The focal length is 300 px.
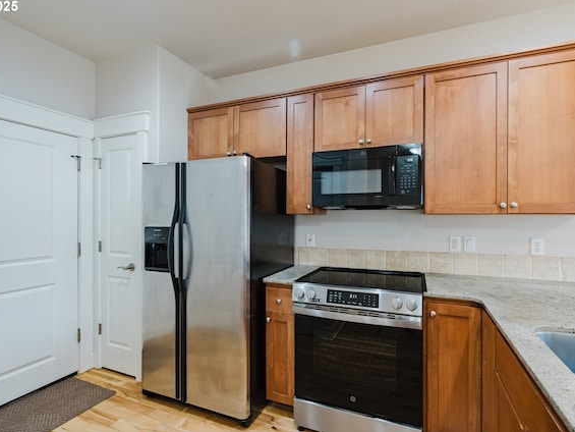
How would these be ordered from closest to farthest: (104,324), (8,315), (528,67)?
(528,67), (8,315), (104,324)

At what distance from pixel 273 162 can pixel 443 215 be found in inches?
56.0

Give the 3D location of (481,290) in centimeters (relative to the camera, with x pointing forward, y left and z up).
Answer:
(171, -112, -43)

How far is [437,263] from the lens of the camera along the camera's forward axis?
223 cm

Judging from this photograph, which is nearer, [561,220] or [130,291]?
[561,220]

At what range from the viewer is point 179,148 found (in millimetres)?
2745

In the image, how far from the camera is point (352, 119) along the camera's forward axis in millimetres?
2181

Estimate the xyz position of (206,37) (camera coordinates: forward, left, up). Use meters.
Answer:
(2.40, 0.64, 1.41)

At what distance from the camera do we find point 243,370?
196cm

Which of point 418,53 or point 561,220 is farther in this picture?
point 418,53

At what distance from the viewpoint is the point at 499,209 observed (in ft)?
5.97

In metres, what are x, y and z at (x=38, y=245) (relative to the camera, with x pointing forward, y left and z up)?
(2.41, 1.93, -0.22)

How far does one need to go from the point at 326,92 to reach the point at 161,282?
184 cm

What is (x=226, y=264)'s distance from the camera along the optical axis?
6.52 ft

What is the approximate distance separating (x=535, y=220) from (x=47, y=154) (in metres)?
3.63

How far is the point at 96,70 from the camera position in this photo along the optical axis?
282cm

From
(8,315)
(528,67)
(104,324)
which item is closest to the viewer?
(528,67)

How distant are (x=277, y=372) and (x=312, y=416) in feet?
1.12

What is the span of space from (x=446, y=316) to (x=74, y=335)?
2.90 meters

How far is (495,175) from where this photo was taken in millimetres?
1821

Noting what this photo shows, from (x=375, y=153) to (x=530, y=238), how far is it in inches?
47.4

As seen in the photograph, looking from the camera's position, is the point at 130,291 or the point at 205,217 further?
the point at 130,291

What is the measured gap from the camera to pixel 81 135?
8.71 ft
